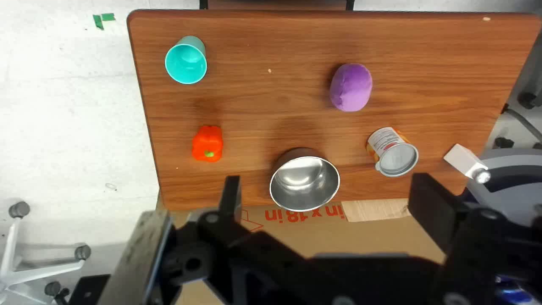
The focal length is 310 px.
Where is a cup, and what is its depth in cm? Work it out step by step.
Position in the image: (186, 63)
Endpoints: (164, 63), (206, 58)
Span in pixels = sqrt((206 - 164)^2 + (63 - 58)^2) = 42 px
Physical span ≈ 5.0 cm
Depth = focal length * physical span / span in pixels = 310 * 5.0 / 42 = 36.9 cm
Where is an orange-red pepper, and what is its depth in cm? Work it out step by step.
Position in the image: (208, 144)
Endpoints: (207, 125), (207, 162)
Span in pixels = 162 - 125 = 37 px
Physical span ≈ 5.9 cm
Depth = focal length * physical span / span in pixels = 310 * 5.9 / 37 = 49.4 cm
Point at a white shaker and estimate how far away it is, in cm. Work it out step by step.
Position in the image: (463, 160)
Endpoints: (450, 149), (489, 179)
Span in pixels = sqrt((489 - 450)^2 + (179 - 149)^2) = 49 px
Physical span ≈ 8.7 cm
Depth = focal length * physical span / span in pixels = 310 * 8.7 / 49 = 55.0 cm
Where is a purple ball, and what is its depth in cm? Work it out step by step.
Position in the image: (351, 87)
Endpoints: (346, 112), (355, 63)
Span in pixels = sqrt((355 - 346)^2 + (112 - 63)^2) = 50 px
Physical span ≈ 6.6 cm
Depth = focal length * physical span / span in pixels = 310 * 6.6 / 50 = 40.9 cm
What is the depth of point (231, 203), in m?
0.13
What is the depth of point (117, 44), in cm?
114.6
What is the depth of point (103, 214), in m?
1.57
